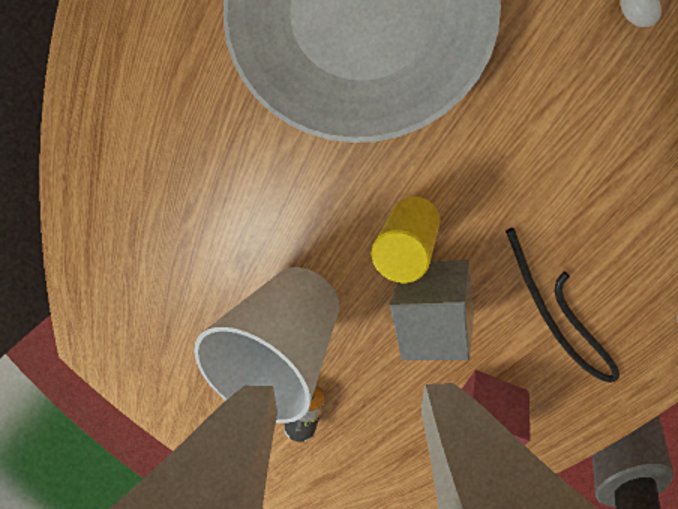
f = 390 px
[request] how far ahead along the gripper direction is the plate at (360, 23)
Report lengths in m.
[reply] That'd be 0.150 m.
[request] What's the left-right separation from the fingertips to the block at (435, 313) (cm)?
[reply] Estimate: 5.0 cm to the right.
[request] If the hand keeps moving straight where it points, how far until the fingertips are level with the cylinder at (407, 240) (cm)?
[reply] Approx. 10.6 cm.
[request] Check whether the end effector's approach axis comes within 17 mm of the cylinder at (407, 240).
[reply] no
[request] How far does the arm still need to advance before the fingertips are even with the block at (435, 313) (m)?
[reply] 0.108 m forward.
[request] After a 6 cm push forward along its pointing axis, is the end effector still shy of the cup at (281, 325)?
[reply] yes
